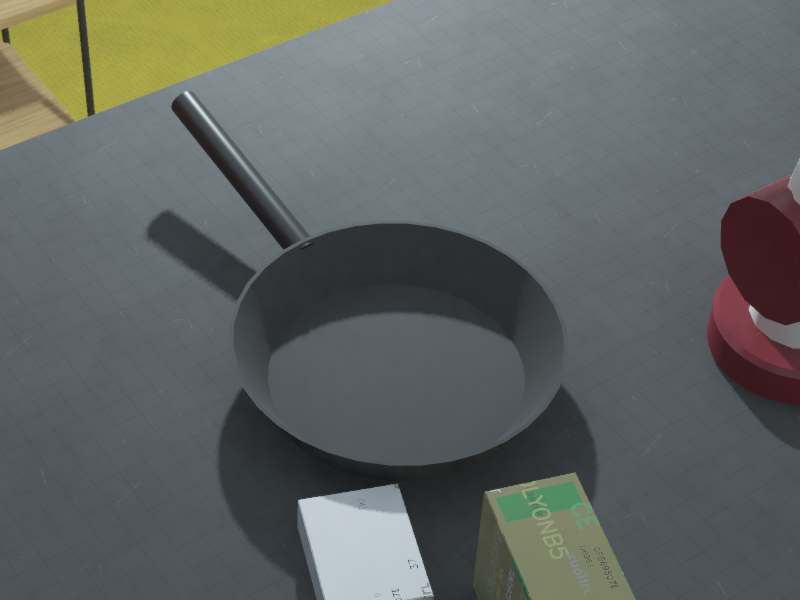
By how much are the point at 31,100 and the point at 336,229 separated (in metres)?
1.289

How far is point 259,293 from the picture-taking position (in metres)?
1.326

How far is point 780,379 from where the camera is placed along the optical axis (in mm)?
1300

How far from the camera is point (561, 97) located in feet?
5.121

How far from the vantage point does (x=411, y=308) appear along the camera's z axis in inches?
53.82

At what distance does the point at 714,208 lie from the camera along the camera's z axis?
1468 millimetres

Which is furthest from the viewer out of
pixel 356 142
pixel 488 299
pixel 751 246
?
pixel 356 142

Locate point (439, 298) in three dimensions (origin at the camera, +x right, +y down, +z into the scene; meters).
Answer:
(0.030, -0.001, 1.376)

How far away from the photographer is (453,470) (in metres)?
1.251

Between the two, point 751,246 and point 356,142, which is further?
point 356,142

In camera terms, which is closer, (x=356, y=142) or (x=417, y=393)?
(x=417, y=393)

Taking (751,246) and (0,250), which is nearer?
(751,246)

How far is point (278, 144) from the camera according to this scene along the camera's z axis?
4.924ft

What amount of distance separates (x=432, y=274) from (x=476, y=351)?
77 mm

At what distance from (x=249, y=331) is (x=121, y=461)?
132mm

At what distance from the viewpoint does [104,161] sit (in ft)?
4.844

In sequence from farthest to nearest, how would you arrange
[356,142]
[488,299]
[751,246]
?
[356,142] > [488,299] > [751,246]

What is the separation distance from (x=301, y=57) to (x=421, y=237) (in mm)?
285

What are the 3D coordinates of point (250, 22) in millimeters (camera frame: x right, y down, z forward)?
(-256, -476, 3129)

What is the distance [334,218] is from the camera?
4.725 feet

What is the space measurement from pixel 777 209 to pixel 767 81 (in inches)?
15.33

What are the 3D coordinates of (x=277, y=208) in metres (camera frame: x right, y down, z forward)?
(-0.092, -0.069, 1.370)

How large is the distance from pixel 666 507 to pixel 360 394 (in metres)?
0.230
